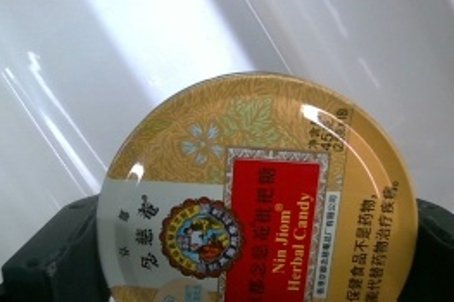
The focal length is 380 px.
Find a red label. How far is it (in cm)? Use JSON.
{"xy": [275, 183], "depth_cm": 7.8}
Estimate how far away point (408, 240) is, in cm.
8.0
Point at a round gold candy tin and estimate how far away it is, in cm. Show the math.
Position in the image: (256, 204)
Edges: (99, 226), (416, 226)
Size in pixels = 416 - 99 = 317 px
Physical size ≈ 6.8 cm
Depth = focal length × physical size / size in pixels = 380 × 6.8 / 317 = 8.2 cm
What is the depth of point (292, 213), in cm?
7.9
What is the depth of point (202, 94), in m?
0.07
